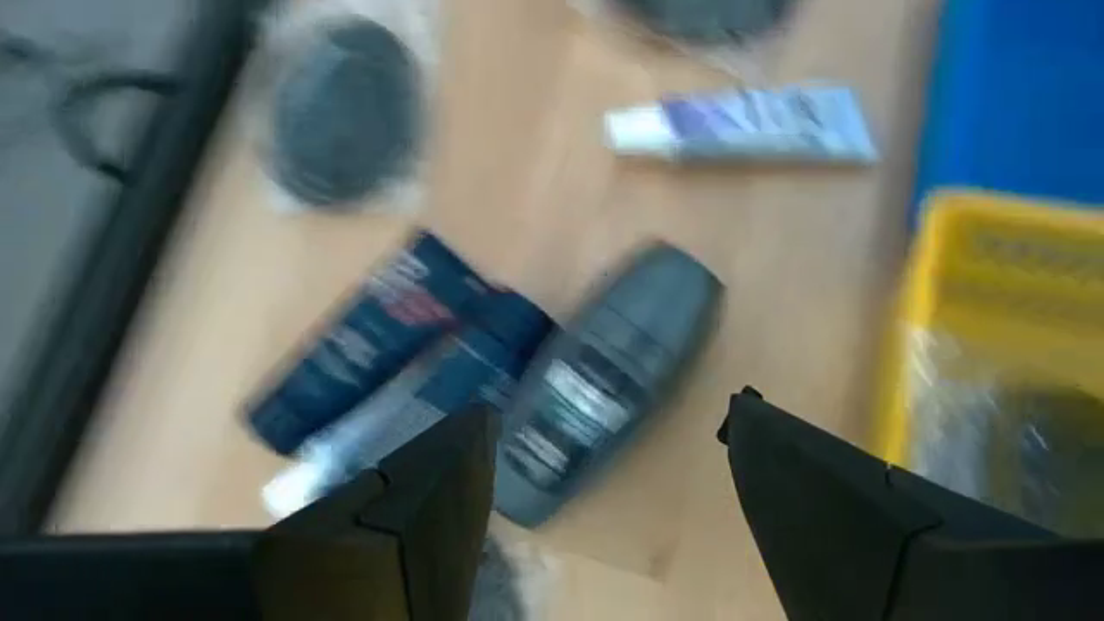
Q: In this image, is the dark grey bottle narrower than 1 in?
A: no
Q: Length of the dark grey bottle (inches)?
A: Measured end to end, the dark grey bottle is approximately 4.3 in.
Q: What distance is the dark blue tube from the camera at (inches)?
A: The camera's distance to the dark blue tube comes out to 8.6 in.
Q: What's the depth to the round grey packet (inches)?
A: The round grey packet is at a depth of 10.1 in.
